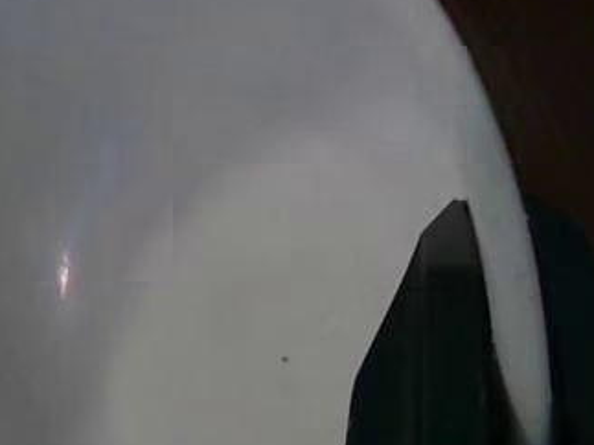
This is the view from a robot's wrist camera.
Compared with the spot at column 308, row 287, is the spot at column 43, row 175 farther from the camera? Yes.
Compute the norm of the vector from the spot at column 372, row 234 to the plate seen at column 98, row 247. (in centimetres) 6.0
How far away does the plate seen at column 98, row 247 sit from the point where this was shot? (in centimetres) 15.4
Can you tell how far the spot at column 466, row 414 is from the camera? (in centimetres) 6.7
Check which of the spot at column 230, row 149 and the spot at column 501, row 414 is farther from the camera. spot at column 230, row 149
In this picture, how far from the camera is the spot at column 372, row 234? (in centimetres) 12.2
